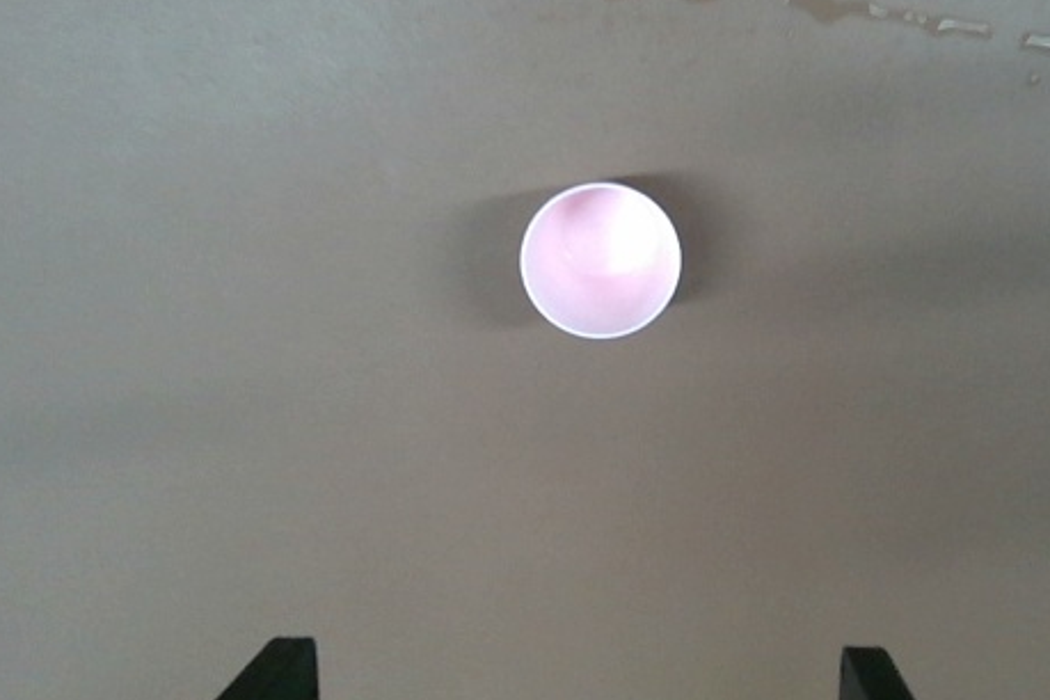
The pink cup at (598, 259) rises sixty-two millimetres from the tabletop.
